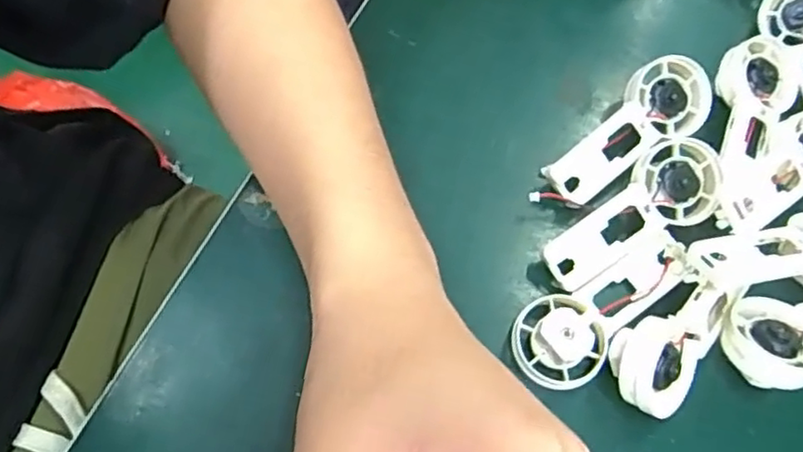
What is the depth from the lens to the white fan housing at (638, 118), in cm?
30.5
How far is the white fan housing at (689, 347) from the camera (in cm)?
27.0
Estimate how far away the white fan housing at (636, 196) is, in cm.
29.0
